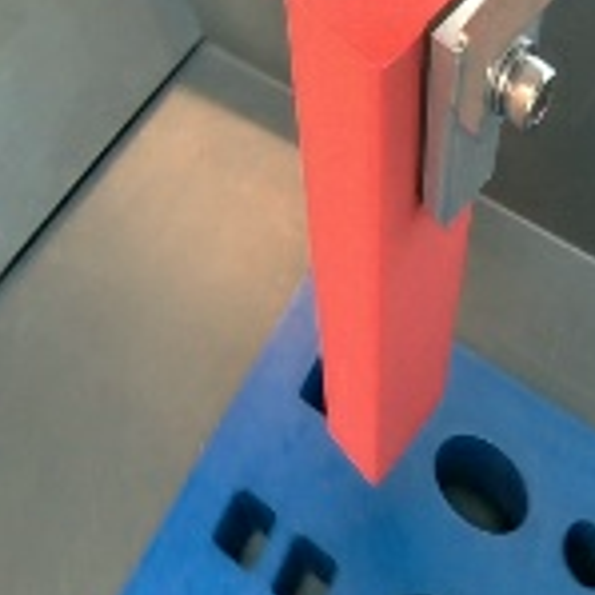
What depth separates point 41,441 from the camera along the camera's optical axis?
1.224 feet

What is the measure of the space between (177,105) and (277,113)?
0.251 feet

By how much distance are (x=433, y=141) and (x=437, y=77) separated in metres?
0.012

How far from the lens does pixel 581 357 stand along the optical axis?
357 millimetres

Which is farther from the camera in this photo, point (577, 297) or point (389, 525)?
point (577, 297)

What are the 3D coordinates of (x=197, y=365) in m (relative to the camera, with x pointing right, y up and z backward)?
(-0.058, -0.030, -0.383)

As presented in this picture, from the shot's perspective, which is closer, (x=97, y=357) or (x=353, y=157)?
(x=353, y=157)

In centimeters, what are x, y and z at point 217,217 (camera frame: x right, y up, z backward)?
(-5.3, 4.1, -42.9)

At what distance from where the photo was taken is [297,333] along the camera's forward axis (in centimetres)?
32.7

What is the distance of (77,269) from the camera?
42.2cm

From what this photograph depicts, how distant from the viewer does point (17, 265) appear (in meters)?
0.429

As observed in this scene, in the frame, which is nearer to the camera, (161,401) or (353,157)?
(353,157)

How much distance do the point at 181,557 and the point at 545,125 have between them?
0.275m

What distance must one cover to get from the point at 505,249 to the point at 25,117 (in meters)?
0.324

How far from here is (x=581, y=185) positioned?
0.370m

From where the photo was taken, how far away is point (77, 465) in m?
0.364

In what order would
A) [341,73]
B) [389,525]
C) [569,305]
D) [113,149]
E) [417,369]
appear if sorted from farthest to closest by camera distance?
[113,149]
[569,305]
[389,525]
[417,369]
[341,73]

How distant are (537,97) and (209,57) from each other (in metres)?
0.424

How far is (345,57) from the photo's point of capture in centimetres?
11.1

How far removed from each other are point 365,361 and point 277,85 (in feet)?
1.095

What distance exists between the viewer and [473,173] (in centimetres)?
13.0

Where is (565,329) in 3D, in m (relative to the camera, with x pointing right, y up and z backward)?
(0.164, -0.015, -0.366)

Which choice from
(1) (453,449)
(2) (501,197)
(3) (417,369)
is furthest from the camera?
(2) (501,197)
